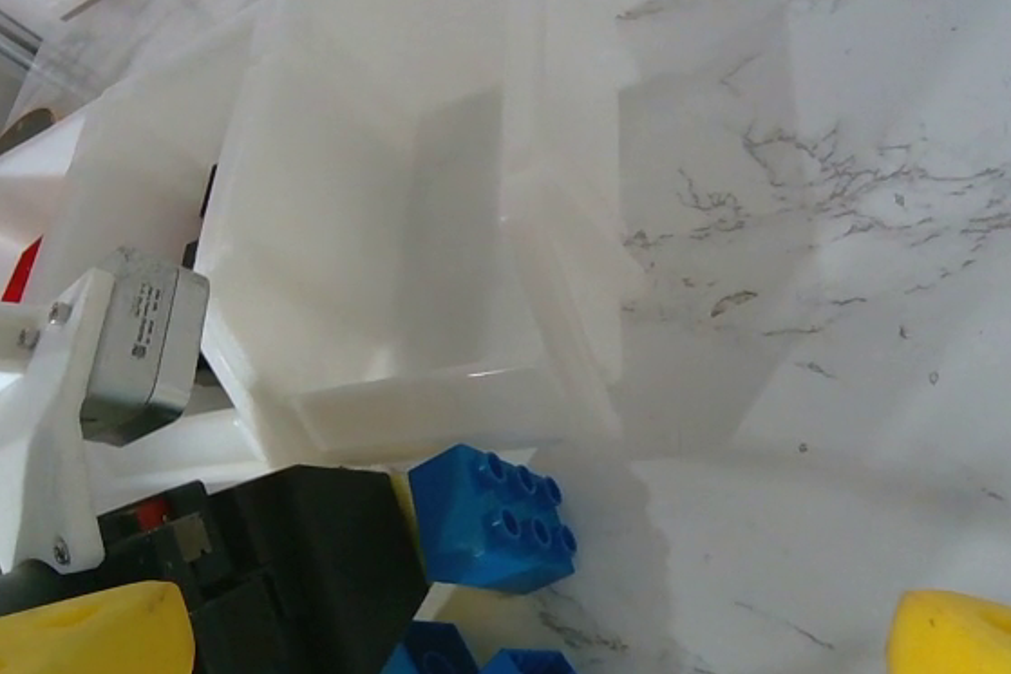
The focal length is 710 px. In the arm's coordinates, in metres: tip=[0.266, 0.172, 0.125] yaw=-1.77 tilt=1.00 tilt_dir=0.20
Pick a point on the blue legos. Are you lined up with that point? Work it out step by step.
Blue legos: at (496, 517)
Spot straight below the gripper: (767, 662)
Gap right in the image ≈ -0.055 m
Gap up in the image ≈ 0.035 m
Image right, in the arm's axes = (cos(yaw), sin(yaw)) = (cos(-1.77), sin(-1.77)) = (-0.198, -0.980)
Image up, in the arm's axes = (-sin(yaw), cos(yaw)) = (0.980, -0.198)
Move = gap right × image right + gap up × image up = -0.055 × (-0.198, -0.980) + 0.035 × (0.980, -0.198) = (0.045, 0.047) m
Goal = tip + move = (0.266, 0.172) + (0.045, 0.047) = (0.311, 0.219) m
Distance to move = √(0.045² + 0.047²) = 0.065 m
Lined up (within 0.02 m)? 0.065 ≥ 0.02, so no
